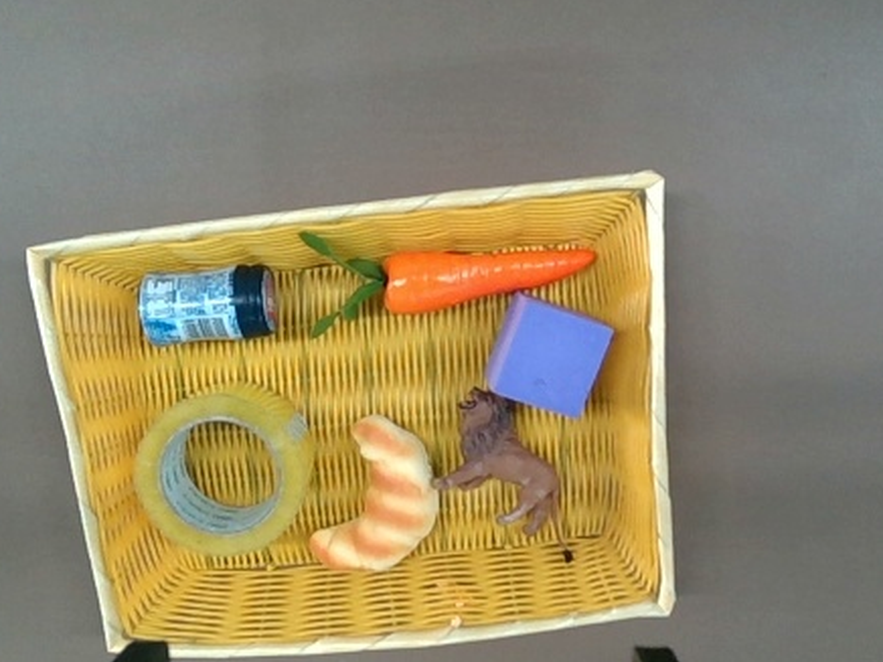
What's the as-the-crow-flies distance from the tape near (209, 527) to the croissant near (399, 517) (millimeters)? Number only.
129
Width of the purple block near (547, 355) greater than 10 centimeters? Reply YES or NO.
NO
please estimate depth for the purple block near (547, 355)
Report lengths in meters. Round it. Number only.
0.49
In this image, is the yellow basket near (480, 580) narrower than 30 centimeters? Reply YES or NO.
NO
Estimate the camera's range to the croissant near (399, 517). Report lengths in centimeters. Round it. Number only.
54
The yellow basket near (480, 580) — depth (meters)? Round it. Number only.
0.56
